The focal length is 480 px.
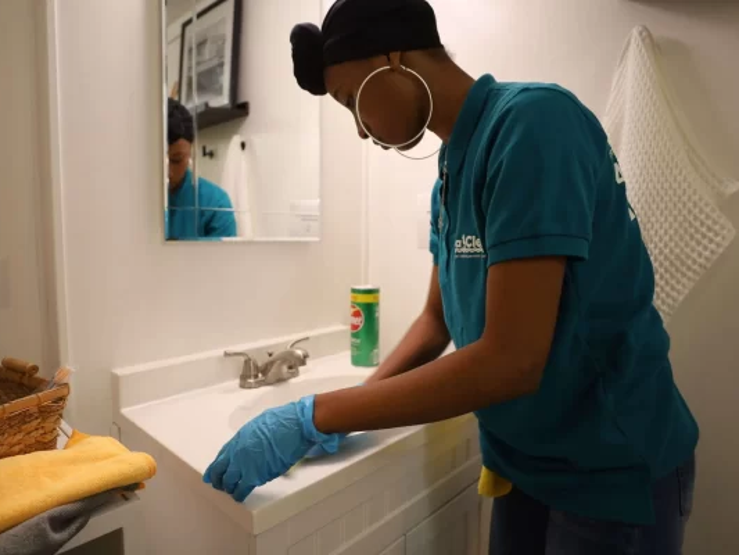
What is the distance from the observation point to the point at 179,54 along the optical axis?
1.02m

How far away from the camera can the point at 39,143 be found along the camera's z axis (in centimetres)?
86

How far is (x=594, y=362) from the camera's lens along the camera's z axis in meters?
0.65

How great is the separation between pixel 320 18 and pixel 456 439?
115cm

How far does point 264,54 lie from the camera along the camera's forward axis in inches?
48.1

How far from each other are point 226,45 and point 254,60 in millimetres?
86

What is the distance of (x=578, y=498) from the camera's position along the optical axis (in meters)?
0.67

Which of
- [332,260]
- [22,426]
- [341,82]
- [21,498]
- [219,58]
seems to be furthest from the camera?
[332,260]

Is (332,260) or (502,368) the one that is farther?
(332,260)

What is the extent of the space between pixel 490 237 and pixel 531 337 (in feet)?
0.41

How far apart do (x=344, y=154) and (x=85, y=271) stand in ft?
2.58

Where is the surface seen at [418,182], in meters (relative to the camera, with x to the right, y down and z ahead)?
(0.14, -0.27, 1.38)

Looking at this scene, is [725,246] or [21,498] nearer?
[21,498]

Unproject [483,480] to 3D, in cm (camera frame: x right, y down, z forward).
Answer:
(19, 34, 82)

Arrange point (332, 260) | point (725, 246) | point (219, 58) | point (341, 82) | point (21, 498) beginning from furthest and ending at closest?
point (332, 260) → point (219, 58) → point (725, 246) → point (341, 82) → point (21, 498)

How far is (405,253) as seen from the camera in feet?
4.71

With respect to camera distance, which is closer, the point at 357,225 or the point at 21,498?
the point at 21,498

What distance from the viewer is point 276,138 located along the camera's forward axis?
4.16 ft

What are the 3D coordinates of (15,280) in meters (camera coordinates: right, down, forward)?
(-0.65, 0.01, 0.86)

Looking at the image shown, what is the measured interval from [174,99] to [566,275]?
2.86 feet

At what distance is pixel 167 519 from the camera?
2.73ft

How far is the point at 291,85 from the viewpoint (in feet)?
4.25

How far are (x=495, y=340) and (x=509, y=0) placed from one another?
0.99 metres
